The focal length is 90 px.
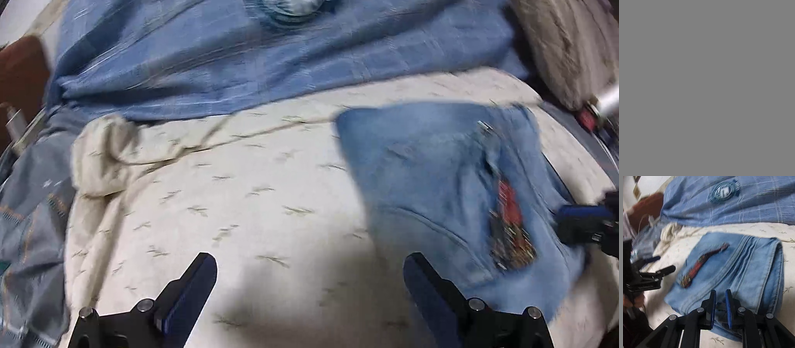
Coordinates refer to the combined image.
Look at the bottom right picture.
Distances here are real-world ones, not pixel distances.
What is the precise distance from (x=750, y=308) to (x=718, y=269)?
7.9 centimetres

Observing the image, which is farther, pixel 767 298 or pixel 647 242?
pixel 647 242

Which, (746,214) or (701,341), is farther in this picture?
(746,214)

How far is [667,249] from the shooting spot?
45.8 centimetres

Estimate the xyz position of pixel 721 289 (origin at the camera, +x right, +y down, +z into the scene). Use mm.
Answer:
(19, 43, 136)

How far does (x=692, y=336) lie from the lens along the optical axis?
4.4 centimetres

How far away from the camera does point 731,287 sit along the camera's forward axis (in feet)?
0.441

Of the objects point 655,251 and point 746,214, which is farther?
point 655,251

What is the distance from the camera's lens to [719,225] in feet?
1.250

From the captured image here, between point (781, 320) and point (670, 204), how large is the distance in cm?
77.4

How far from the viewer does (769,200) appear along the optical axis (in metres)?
0.233

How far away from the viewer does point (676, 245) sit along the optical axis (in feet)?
1.439

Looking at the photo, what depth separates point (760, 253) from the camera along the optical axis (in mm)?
136

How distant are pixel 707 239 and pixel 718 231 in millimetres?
148

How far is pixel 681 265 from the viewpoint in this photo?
0.288m

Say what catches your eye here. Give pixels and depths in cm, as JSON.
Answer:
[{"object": "folded jeans", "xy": [733, 267], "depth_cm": 14.9}]

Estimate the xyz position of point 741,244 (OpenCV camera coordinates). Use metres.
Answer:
(0.061, -0.032, 0.160)

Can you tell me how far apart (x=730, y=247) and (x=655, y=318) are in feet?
0.899
